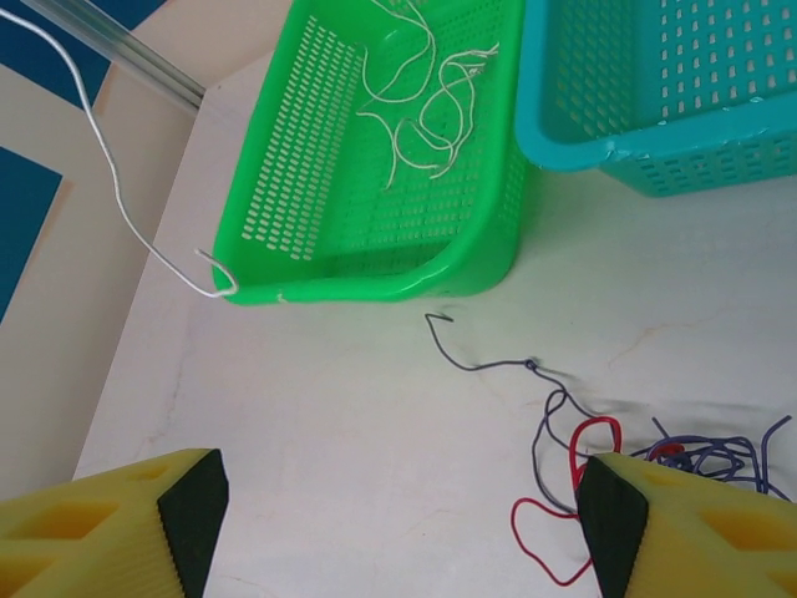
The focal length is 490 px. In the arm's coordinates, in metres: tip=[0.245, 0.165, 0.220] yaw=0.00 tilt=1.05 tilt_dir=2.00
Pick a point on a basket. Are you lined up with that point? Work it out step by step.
Basket: pixel (424, 113)
Where the gripper would land if it went straight down: (645, 509)
Offset right in the picture ≈ -0.120 m
Offset up in the picture ≈ 0.333 m
Picture right, in the arm's axes = (cos(yaw), sin(yaw)) = (cos(0.00), sin(0.00)) = (1.000, 0.000)
Picture up, in the arm's axes = (-sin(yaw), cos(yaw)) = (0.000, 1.000)
Move = offset right · picture right + offset up · picture up = -0.120 · (1.000, 0.000) + 0.333 · (0.000, 1.000) = (-0.120, 0.333) m
Target = tip + move = (0.245, 0.165) + (-0.120, 0.333) = (0.125, 0.498) m
Distance to move = √((-0.120)² + 0.333²) = 0.354 m
Lined up (within 0.02 m)? 0.354 ≥ 0.02, so no
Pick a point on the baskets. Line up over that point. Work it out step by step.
Baskets: pixel (673, 146)
Where the gripper would land if it went straight down: (645, 509)
Offset right in the picture ≈ 0.057 m
Offset up in the picture ≈ 0.128 m
Picture right, in the arm's axes = (cos(yaw), sin(yaw)) = (cos(0.00), sin(0.00)) = (1.000, 0.000)
Picture up, in the arm's axes = (-sin(yaw), cos(yaw)) = (0.000, 1.000)
Move = offset right · picture right + offset up · picture up = 0.057 · (1.000, 0.000) + 0.128 · (0.000, 1.000) = (0.057, 0.128) m
Target = tip + move = (0.245, 0.165) + (0.057, 0.128) = (0.302, 0.293) m
Distance to move = √(0.057² + 0.128²) = 0.140 m
Lined up to begin with (within 0.02 m)? 0.140 ≥ 0.02, so no
